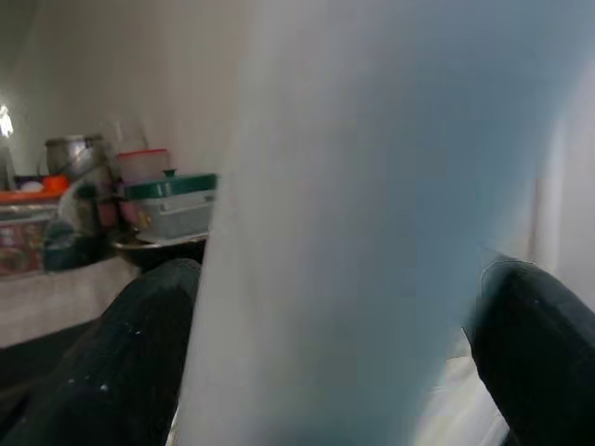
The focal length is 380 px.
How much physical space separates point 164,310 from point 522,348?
0.071 meters

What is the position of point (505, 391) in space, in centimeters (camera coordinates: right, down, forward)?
(4.2, 3.4, 7.6)

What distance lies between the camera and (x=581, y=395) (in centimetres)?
6.2

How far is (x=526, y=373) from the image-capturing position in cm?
7.2

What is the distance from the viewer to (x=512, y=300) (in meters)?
0.077

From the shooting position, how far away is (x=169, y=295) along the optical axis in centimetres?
7.8

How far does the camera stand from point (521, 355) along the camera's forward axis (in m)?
0.073

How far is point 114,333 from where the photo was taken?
0.211 feet

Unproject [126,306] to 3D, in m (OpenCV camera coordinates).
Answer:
(-0.032, 0.016, 0.071)

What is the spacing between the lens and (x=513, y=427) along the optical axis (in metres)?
0.073

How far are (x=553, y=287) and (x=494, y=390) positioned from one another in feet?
0.083

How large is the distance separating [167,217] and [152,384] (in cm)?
102.6

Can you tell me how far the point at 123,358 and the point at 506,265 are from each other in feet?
0.259

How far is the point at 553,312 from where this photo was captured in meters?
0.069
